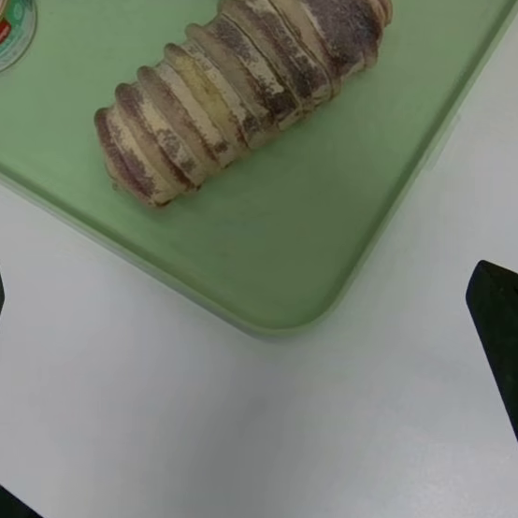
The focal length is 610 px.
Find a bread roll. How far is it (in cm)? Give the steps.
Position in the image: (237, 85)
Opposite edges: (204, 24), (282, 132)
Apparent size = √((282 − 204)² + (132 − 24)²) = 133 px
Physical size ≈ 6.2 cm
Depth = focal length × physical size / apparent size = 610 × 6.2 / 133 = 28.4 cm
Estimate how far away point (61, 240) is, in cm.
33.4
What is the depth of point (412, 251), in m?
0.292
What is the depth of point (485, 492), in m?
0.275
